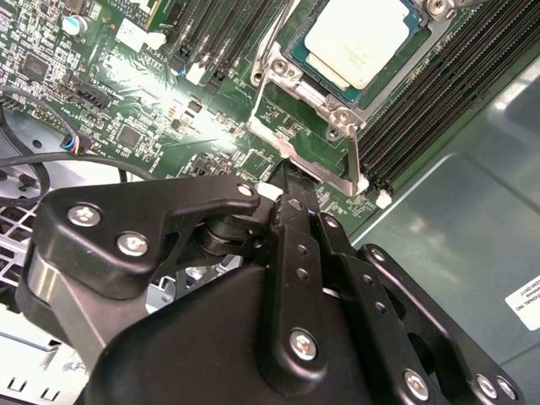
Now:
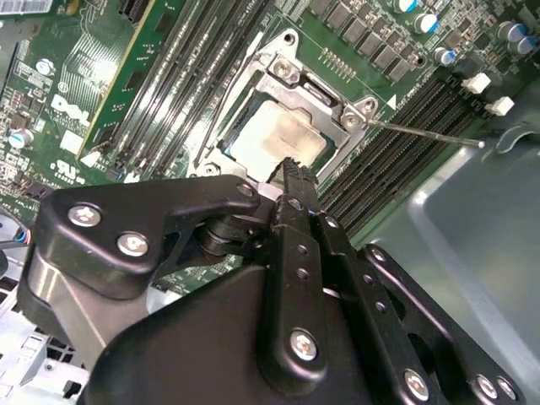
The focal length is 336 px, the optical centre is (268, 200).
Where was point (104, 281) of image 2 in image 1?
on the gripper
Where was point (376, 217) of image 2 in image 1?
[449, 130]
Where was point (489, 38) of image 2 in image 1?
out of view
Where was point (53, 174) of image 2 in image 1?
[105, 74]
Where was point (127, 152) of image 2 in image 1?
[191, 42]
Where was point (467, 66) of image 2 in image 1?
out of view
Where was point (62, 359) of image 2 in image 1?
hidden
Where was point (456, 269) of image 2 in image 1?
out of view
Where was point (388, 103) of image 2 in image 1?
out of view
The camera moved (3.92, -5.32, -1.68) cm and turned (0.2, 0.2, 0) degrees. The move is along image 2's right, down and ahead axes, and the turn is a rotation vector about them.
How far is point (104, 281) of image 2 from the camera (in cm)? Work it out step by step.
Match in image 1: it moves with the camera, so can't triangulate
Estimated depth ≈ 6.5 cm
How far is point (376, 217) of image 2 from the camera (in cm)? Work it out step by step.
Match in image 1: (449, 130)
Lens distortion: small
Corrected for the turn = (449, 130) rotated by (-0.2, -0.2, 0) degrees = (447, 131)
Parallax in y = 131 - 217 = -86 px
Pixels from centre = 131 - 200 = -69 px
Depth = (focal length × move down - pixels from centre × move ahead) / parallax = (336 × (-5.32) - (-69) × (-1.68)) / (-86) = (-1787.52 - 115.92) / (-86) = -1903.44 / (-86) = 22.1 cm
